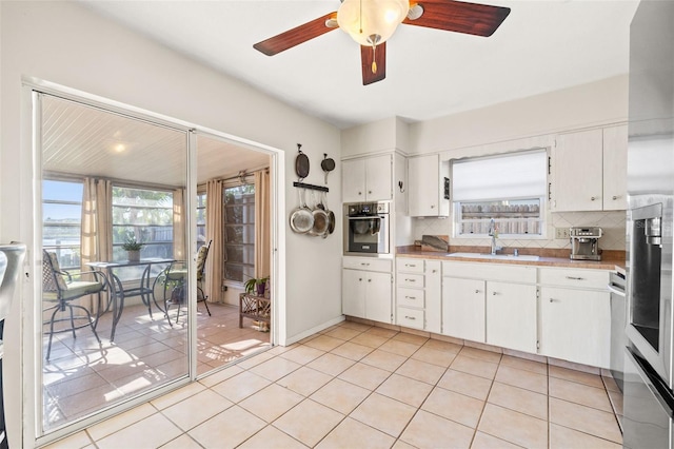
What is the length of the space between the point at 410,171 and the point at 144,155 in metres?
2.86

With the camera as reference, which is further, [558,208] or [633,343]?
[558,208]

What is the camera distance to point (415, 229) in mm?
4023

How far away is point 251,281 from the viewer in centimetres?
387

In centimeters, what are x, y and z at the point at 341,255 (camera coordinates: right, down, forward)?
(6, 41, 397)

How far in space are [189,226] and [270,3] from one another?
5.55ft

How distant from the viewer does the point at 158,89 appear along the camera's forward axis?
214 centimetres

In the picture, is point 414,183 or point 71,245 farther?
point 414,183

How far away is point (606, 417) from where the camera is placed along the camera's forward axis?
6.43ft

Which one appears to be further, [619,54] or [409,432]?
[619,54]

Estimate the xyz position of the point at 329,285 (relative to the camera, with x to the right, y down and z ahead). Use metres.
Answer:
(-0.10, 0.76, 3.76)

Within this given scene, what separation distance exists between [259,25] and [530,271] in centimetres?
299

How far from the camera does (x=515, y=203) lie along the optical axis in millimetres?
3430

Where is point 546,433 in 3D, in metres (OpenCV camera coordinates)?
(1.27, 1.27, 1.82)

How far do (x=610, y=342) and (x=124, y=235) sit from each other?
380cm

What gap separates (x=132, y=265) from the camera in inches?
85.4

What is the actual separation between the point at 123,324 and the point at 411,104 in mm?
3257

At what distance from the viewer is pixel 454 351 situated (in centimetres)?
304

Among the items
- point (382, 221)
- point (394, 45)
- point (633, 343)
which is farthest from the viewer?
point (382, 221)

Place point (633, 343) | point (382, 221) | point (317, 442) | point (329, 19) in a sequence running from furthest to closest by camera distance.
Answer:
point (382, 221) > point (317, 442) > point (329, 19) > point (633, 343)

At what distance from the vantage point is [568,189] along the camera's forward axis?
2854 millimetres

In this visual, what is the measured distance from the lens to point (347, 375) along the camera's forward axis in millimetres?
2535

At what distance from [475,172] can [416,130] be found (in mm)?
894
